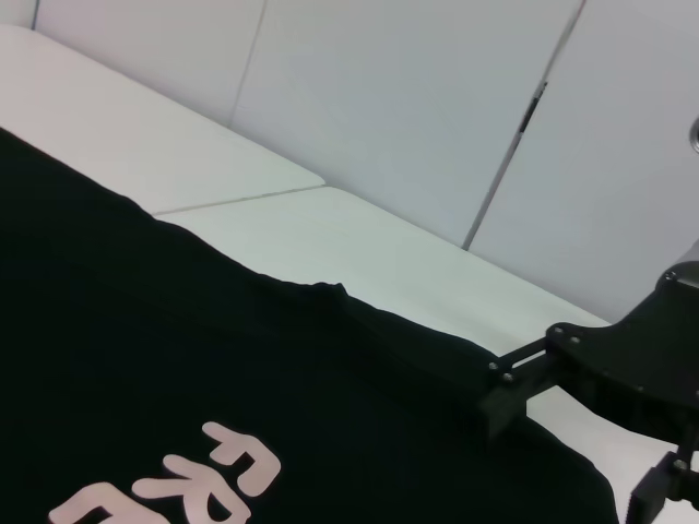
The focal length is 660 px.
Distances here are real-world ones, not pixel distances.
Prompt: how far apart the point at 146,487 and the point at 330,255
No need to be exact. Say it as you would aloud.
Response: thirty-eight centimetres

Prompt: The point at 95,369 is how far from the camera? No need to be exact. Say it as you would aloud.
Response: thirty-six centimetres

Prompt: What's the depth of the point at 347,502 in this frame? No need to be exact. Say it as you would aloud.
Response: thirty-four centimetres

